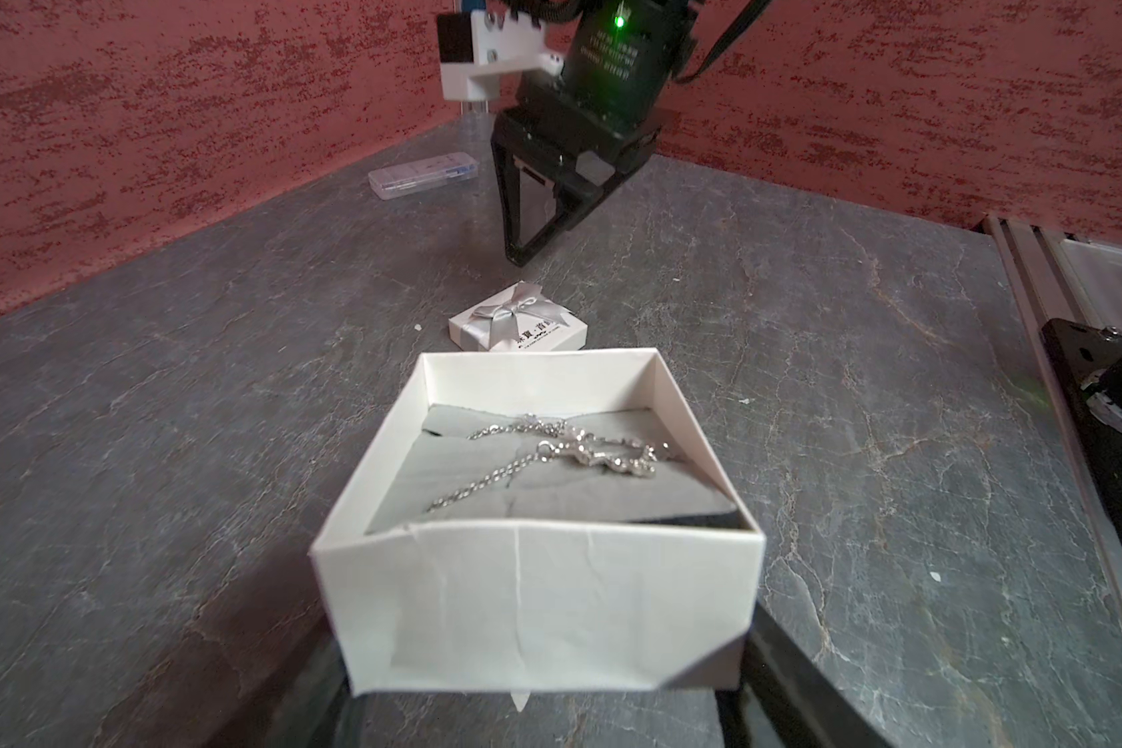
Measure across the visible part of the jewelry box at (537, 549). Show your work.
Real size ≈ 7.9 cm
Endpoints: (533, 352), (540, 693)
Size in the image = √((540 - 533)² + (693 - 352)²) = 341 px
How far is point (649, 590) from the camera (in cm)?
7.1
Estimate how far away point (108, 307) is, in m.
0.361
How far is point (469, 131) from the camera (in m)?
0.677
